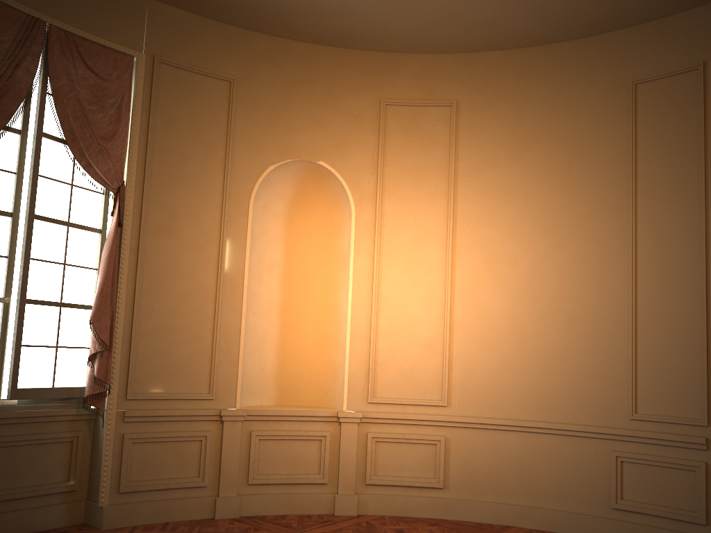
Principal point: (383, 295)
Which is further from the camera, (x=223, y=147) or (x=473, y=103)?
(x=473, y=103)

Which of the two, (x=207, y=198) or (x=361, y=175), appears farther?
(x=361, y=175)

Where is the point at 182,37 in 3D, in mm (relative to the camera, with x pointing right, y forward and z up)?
(-1713, 5247, 2198)

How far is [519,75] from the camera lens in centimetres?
564

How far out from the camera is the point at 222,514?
16.6 feet

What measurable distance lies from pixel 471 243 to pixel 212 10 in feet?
9.87

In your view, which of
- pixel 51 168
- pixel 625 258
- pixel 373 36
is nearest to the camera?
pixel 51 168

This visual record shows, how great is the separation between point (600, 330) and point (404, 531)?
229 centimetres

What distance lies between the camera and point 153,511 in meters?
4.85

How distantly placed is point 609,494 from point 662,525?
428 mm

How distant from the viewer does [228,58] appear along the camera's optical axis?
214 inches

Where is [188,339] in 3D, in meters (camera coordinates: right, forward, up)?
(-1.62, 5.11, -0.37)

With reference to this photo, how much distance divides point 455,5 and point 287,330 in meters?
3.21

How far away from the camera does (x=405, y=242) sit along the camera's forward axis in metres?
5.66

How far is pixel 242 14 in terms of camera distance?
208 inches

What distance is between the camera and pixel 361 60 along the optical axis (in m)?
5.81

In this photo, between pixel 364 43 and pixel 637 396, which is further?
pixel 364 43

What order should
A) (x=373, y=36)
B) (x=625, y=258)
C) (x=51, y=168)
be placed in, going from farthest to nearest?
(x=373, y=36) > (x=625, y=258) > (x=51, y=168)

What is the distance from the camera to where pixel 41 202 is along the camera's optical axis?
455 cm

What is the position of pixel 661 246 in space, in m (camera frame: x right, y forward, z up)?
(2.21, 4.91, 0.38)

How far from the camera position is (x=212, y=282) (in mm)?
5241

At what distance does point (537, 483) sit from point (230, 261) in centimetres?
324

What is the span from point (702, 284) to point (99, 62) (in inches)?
195
